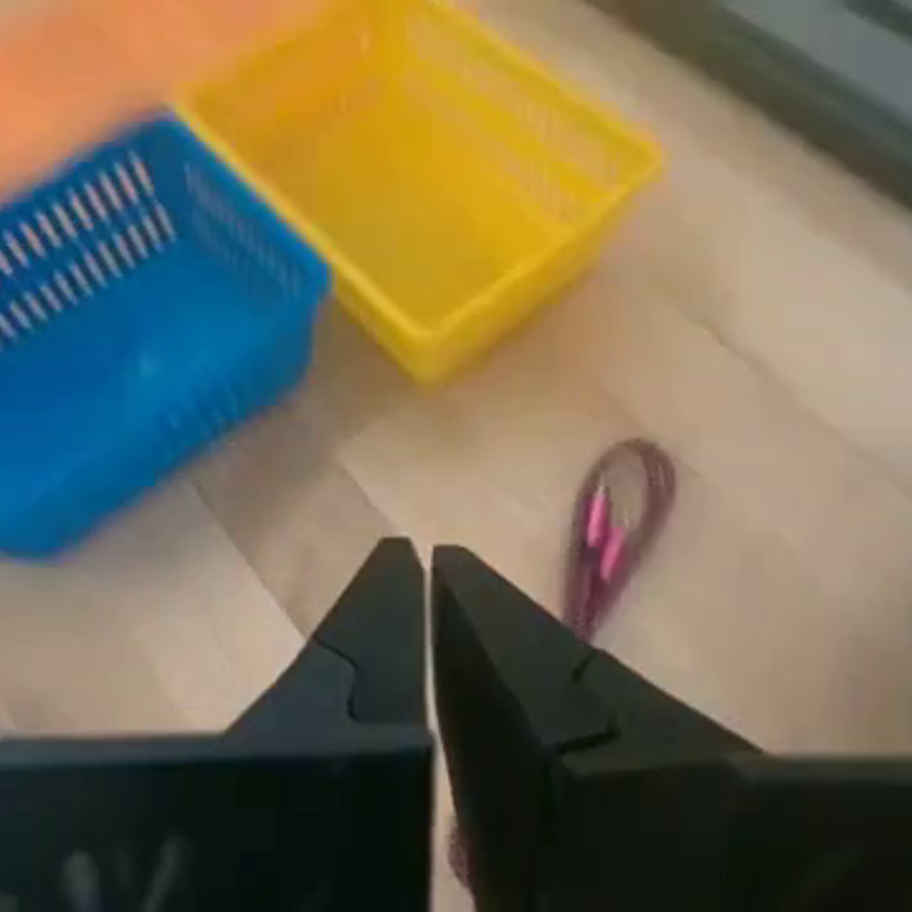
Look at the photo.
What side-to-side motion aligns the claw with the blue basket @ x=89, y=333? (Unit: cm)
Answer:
12.0 cm to the left
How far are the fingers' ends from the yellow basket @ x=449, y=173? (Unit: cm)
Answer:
~28.2 cm
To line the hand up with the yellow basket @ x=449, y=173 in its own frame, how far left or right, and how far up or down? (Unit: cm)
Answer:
2.9 cm to the right / 4.6 cm up
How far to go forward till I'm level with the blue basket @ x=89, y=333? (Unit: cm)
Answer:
~23.5 cm
